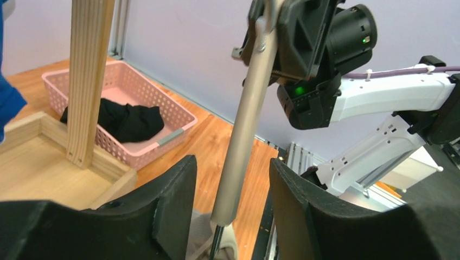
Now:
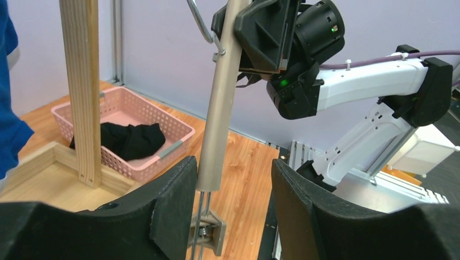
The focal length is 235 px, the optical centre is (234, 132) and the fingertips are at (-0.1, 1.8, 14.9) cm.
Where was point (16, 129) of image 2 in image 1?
[4, 97]
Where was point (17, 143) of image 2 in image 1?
[5, 114]
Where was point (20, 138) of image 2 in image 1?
[10, 109]
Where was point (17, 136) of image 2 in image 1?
[5, 105]
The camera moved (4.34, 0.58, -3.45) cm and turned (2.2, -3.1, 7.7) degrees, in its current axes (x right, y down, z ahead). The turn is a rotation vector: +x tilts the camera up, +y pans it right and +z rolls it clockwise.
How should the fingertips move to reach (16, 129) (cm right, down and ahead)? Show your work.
In image 1: (4, 97)
Lens distortion: small, but the shift is too small to rely on once the turn is undone
Estimated depth ≈ 24.5 cm
Right of the camera ≈ -23.1 cm
Down from the camera ≈ -0.3 cm
Offset = (right, down, depth) − fingertips = (-23.1, -0.3, 24.5) − (-0.1, 1.8, 14.9) = (-23.0, -2.1, 9.6) cm
Between the fingers? no
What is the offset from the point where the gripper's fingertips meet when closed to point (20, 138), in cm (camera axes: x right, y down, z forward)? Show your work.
In image 1: (10, 109)
Lens distortion: small
Without the rotation = (10, 109) rotated by (-2.2, 3.1, -7.7) degrees = (33, 147)
Disparity in x = 33 − 20 = 13 px
Pixels from centre = 33 − 234 = -201 px
Depth = (focal length × move right − pixels from centre × move ahead) ÷ disparity = (235 × 4.34 − (-201) × (-3.45)) ÷ 13 = (1019.9 − 693.45) ÷ 13 = 326.45 ÷ 13 = 25.1 cm
Right of the camera ≈ -23.1 cm
Down from the camera ≈ 0.7 cm
Offset = (right, down, depth) − fingertips = (-23.1, 0.7, 25.1) − (-0.1, 1.8, 14.9) = (-23.0, -1.1, 10.2) cm
Between the fingers? no
